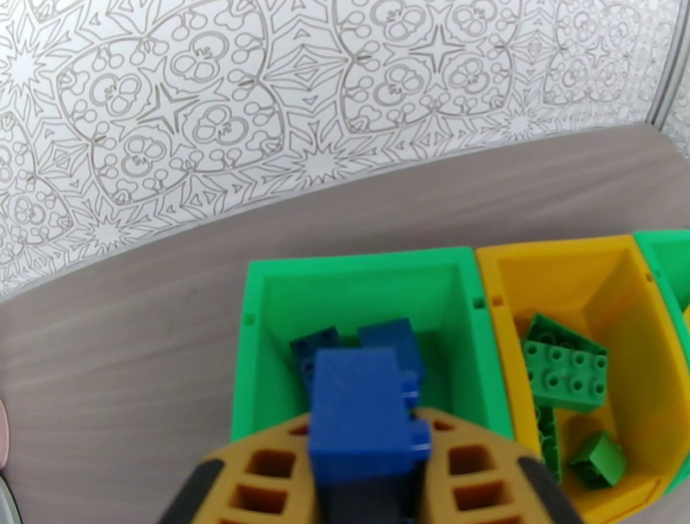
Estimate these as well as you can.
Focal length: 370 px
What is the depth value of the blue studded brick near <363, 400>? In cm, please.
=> That's 7 cm.
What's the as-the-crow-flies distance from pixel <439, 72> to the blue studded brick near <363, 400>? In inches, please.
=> Just about 13 in.
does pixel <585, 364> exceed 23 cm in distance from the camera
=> no
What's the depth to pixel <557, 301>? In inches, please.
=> About 9 in.
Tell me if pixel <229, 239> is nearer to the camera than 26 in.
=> yes
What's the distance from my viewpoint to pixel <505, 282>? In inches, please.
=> 8 in, roughly.
